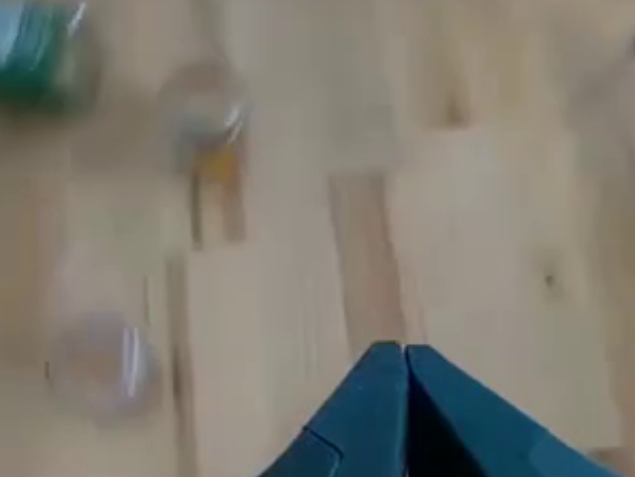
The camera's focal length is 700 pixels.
The depth of pixel x=227, y=11 is 40.2 centimetres.
Pixel x=197, y=150 is at a depth of 37.3 centimetres.
Of pixel x=240, y=50 and pixel x=383, y=433, nearest the camera position is pixel x=383, y=433.
